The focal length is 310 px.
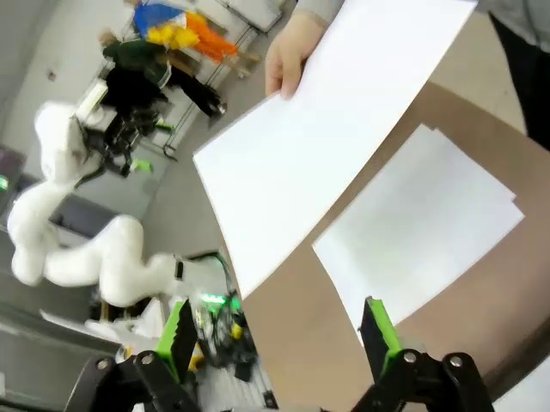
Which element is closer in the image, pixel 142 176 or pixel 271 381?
pixel 271 381

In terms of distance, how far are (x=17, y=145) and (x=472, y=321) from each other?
5105 mm

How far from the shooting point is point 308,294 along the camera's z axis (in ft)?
1.764

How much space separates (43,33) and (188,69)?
2.107 m

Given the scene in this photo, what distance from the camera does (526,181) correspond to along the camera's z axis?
0.318m

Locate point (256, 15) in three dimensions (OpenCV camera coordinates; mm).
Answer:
(-276, -2445, 3262)

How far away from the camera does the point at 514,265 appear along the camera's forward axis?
0.303 meters

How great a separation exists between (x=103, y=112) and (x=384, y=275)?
566 mm

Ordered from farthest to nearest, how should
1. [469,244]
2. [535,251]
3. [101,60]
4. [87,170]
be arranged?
[101,60] > [87,170] > [469,244] > [535,251]

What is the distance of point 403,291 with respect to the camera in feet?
1.345

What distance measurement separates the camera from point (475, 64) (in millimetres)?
1210

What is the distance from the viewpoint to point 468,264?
1.152 feet

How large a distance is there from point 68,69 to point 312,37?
4.230 m

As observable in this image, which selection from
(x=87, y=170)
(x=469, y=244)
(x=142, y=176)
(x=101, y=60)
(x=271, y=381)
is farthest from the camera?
(x=142, y=176)

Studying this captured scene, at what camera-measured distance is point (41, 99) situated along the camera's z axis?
311.2cm

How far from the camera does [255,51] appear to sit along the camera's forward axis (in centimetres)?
348.8

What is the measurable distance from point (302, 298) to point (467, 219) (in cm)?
31.2

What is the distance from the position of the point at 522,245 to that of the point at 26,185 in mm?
5186

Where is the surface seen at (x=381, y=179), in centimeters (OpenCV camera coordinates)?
(17.4, -5.9, 50.5)

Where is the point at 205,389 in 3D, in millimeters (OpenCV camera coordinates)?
(-232, 552, 860)

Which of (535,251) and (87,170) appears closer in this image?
(535,251)

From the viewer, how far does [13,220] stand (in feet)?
2.077
